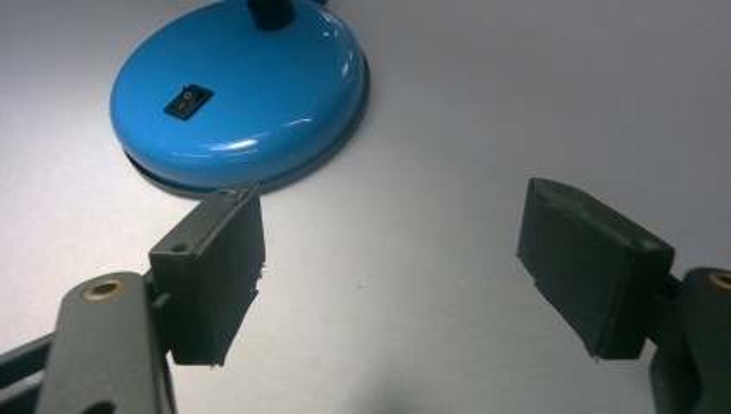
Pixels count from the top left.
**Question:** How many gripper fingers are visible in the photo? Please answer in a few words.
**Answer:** Two gripper fingers.

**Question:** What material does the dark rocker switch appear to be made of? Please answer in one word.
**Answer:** Plastic

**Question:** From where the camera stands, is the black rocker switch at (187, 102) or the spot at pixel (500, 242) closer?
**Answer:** spot at pixel (500, 242)

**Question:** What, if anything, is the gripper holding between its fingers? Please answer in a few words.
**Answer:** Nothing; it is empty.

